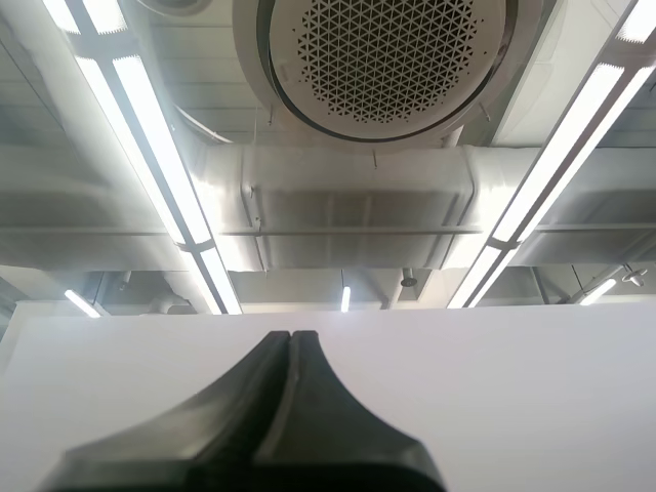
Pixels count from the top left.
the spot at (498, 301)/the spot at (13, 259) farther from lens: the spot at (498, 301)
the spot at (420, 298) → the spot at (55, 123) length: 12 ft
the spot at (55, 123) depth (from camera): 10 ft
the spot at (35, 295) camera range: 14 ft
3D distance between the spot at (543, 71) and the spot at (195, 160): 6 ft
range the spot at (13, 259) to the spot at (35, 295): 5 ft
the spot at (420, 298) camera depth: 15 ft
